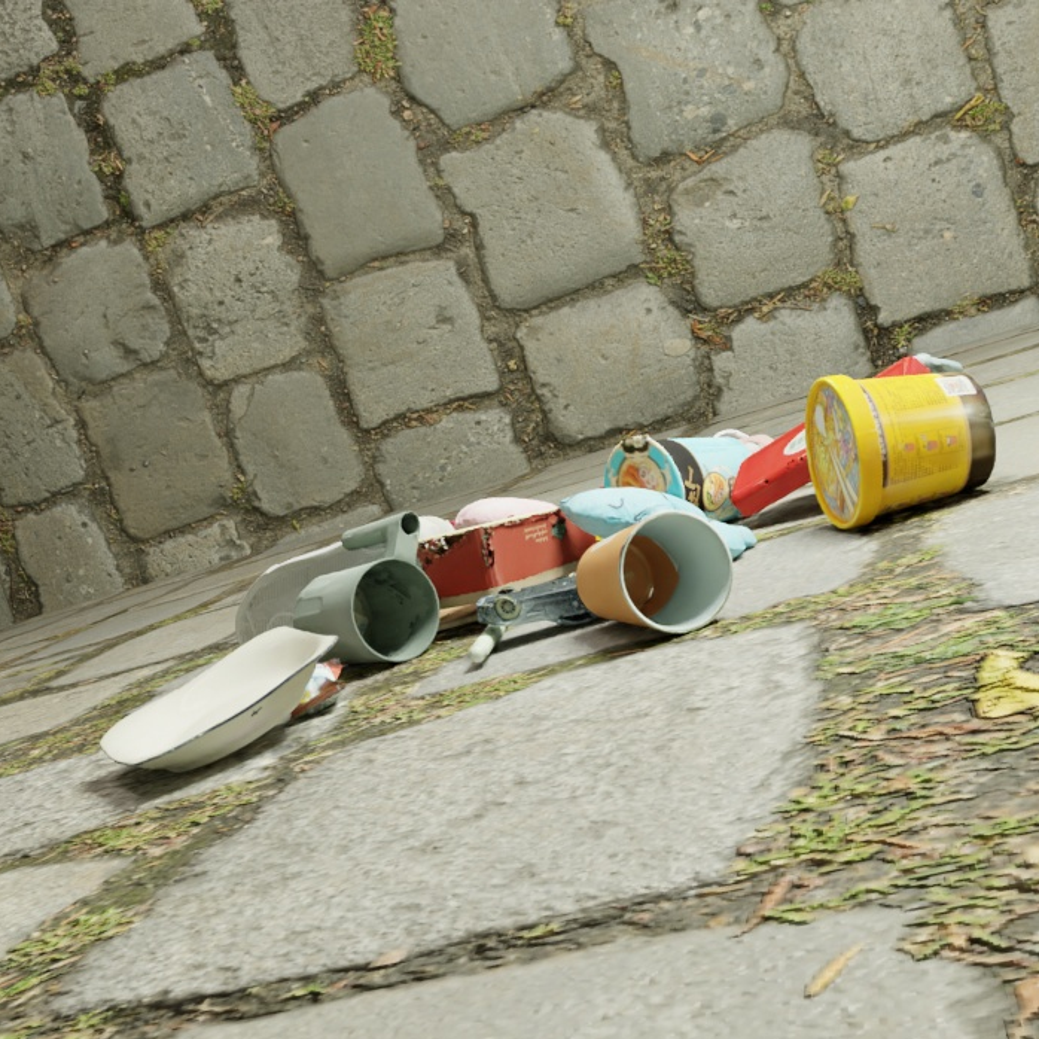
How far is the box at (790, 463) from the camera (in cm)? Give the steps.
Opposite edges: (730, 503), (952, 360)
Actual size ~ 23.5 cm
Size in pixels = sqrt((952 - 730)**2 + (503 - 360)**2) = 264 px
Focal length ~ 1370 px
Distance from the camera = focal length * actual size / size in pixels = 1370 * 23.5 / 264 = 122.0 cm
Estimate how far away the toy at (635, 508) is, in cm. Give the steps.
Opposite edges: (558, 505), (754, 535)
Actual size ~ 16.6 cm
Size in pixels = sqrt((754 - 558)**2 + (535 - 505)**2) = 198 px
Distance from the camera = focal length * actual size / size in pixels = 1370 * 16.6 / 198 = 114.9 cm
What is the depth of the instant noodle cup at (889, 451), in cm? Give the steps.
Opposite edges: (807, 451), (996, 451)
Actual size ~ 14.7 cm
Size in pixels = 996 - 807 = 189 px
Distance from the camera = focal length * actual size / size in pixels = 1370 * 14.7 / 189 = 106.6 cm
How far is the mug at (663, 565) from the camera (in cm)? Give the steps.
Opposite edges: (575, 572), (732, 572)
Actual size ~ 10.6 cm
Size in pixels = 732 - 575 = 157 px
Distance from the camera = focal length * actual size / size in pixels = 1370 * 10.6 / 157 = 92.5 cm
